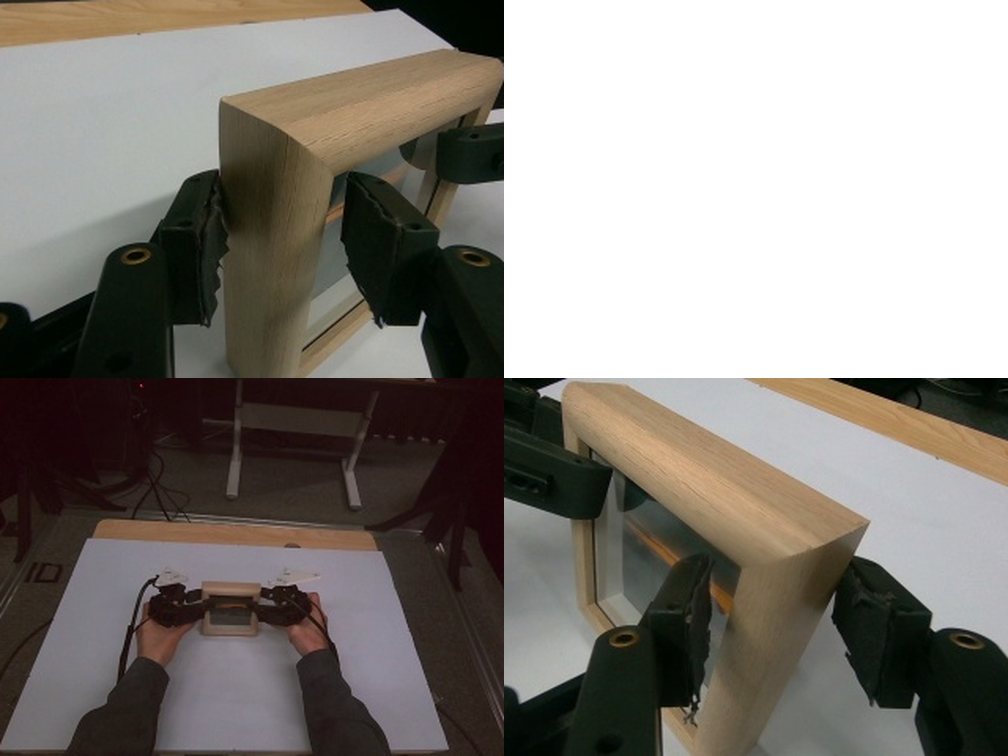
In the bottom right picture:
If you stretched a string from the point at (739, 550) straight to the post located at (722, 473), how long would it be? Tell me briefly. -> That's roughly 2.1 cm.
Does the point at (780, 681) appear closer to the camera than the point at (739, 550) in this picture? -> No
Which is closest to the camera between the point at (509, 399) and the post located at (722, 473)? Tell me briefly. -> The nearer one is the post located at (722, 473).
